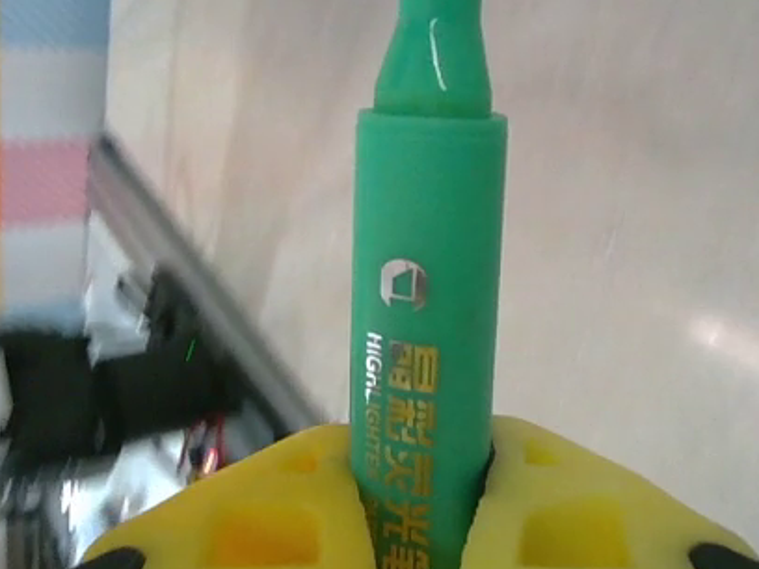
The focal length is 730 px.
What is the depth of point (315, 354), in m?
0.369
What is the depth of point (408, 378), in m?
0.070
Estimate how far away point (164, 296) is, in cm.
51.7
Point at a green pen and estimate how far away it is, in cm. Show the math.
Position in the image: (430, 186)
Edges: (354, 225), (501, 232)
Apparent size = sqrt((501 - 354)**2 + (232 - 225)**2) = 147 px
Real size ~ 1.4 cm
Distance from the camera = focal length * real size / apparent size = 730 * 1.4 / 147 = 7.0 cm
